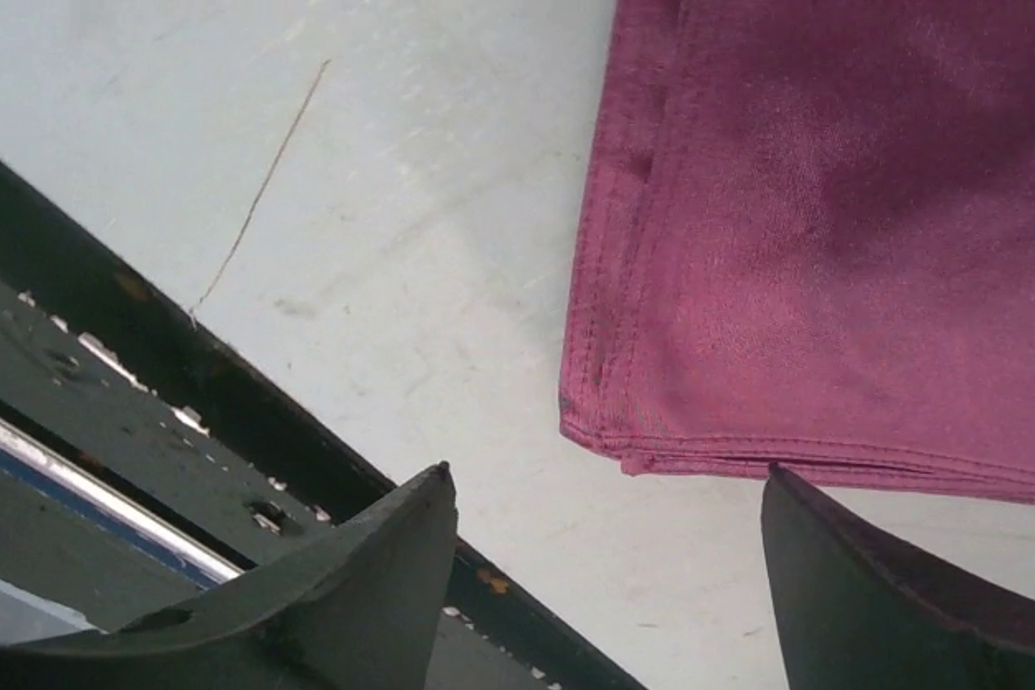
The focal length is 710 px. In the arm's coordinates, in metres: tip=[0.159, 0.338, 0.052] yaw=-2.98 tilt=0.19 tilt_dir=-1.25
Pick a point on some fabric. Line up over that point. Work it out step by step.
Fabric: pixel (941, 279)
Going straight down, the gripper lands at: (612, 364)
Error right in the picture ≈ 0.075 m
Error up in the picture ≈ 0.025 m
Picture right, in the arm's axes = (cos(yaw), sin(yaw)) = (cos(-2.98), sin(-2.98)) = (-0.987, -0.161)
Picture up, in the arm's axes = (-sin(yaw), cos(yaw)) = (0.161, -0.987)
Move = error right × picture right + error up × picture up = 0.075 × (-0.987, -0.161) + 0.025 × (0.161, -0.987) = (-0.070, -0.037) m
New position = tip + move = (0.159, 0.338) + (-0.070, -0.037) = (0.089, 0.301) m
Distance to move = √((-0.070)² + (-0.037)²) = 0.079 m
Lined up before the move (within 0.02 m)? 0.079 ≥ 0.02, so no
